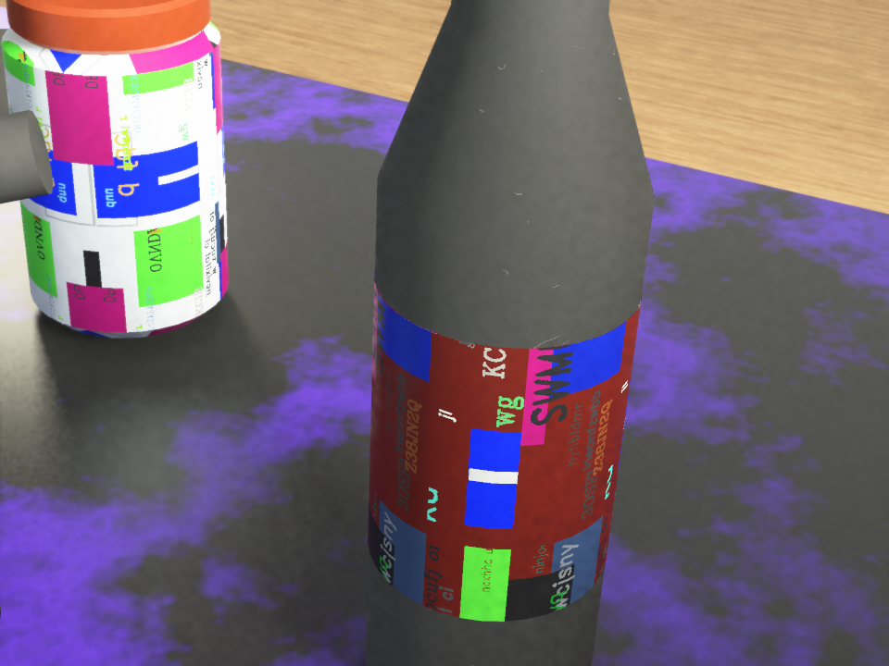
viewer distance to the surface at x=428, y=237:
28.9 centimetres
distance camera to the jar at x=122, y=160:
46.8 centimetres
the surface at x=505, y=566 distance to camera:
32.5 centimetres
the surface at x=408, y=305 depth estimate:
30.1 centimetres
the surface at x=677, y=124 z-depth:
313.0 centimetres
